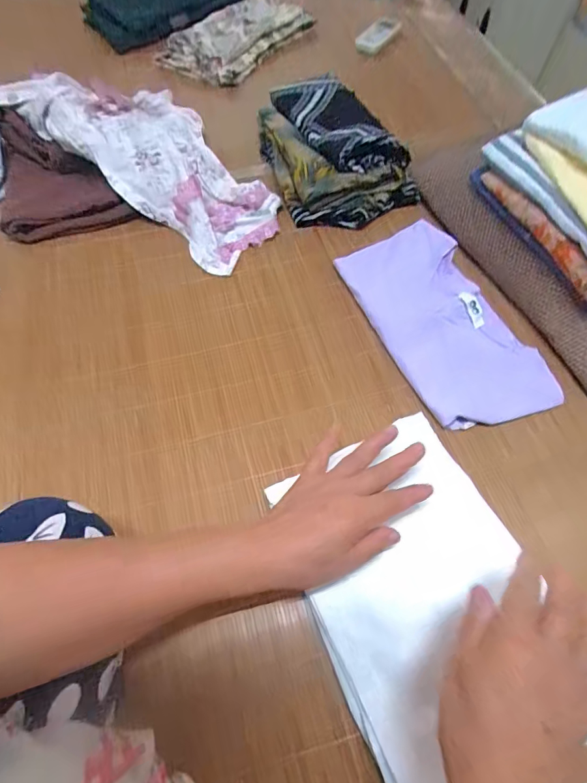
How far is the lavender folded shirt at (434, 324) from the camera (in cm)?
54.7
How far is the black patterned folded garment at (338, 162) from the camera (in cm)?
69.0
